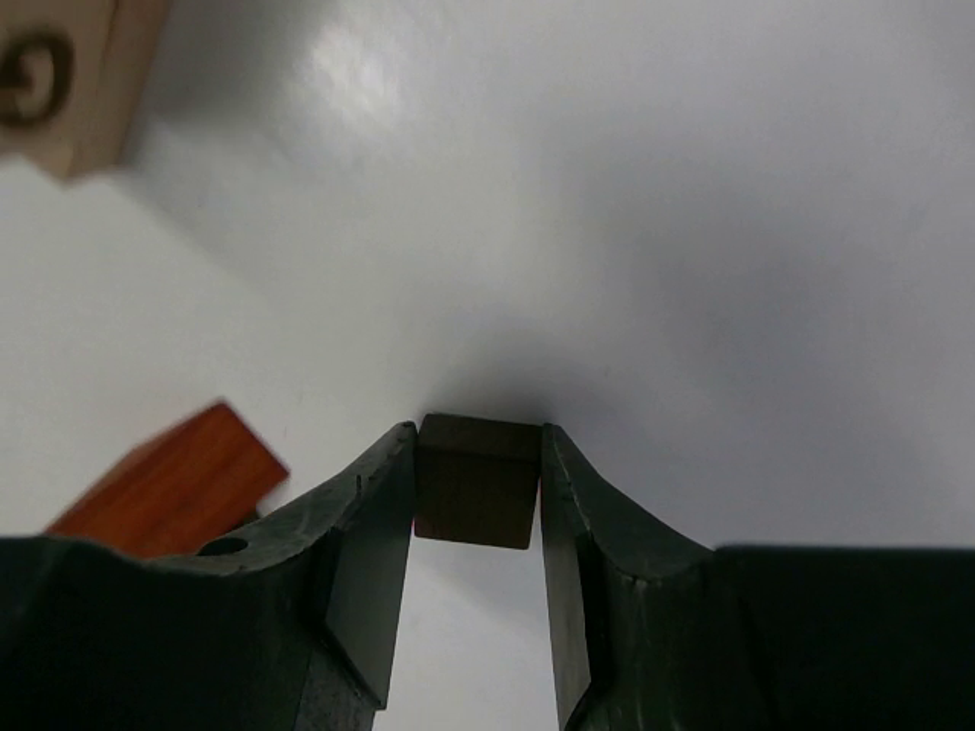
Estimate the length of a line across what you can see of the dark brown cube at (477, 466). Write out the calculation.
Physical size ≈ 3.2 cm
Edge pixels: (468, 543), (483, 420)
Size in the image = √((483 − 468)² + (543 − 420)²) = 124 px
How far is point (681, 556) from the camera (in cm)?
7.1
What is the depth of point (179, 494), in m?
0.16
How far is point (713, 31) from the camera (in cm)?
10.2
